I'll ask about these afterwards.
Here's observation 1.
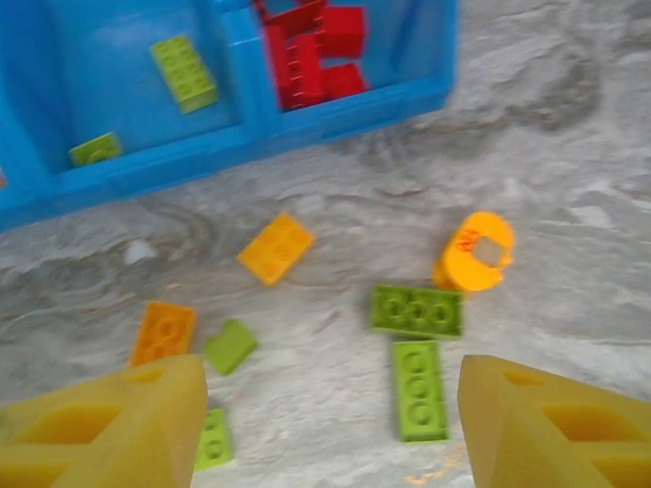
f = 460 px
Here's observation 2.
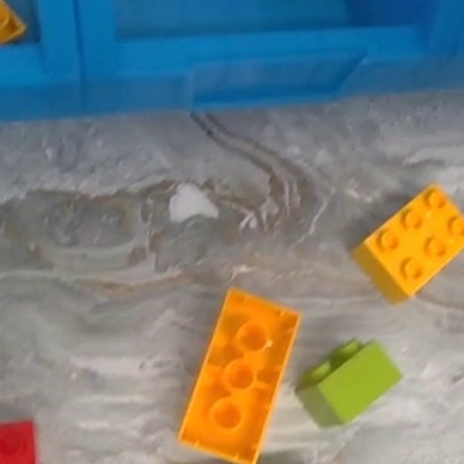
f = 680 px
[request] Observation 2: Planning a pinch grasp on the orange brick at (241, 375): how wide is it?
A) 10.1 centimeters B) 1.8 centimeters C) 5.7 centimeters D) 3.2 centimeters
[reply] D)
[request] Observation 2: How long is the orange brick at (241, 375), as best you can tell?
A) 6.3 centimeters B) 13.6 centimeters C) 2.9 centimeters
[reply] A)
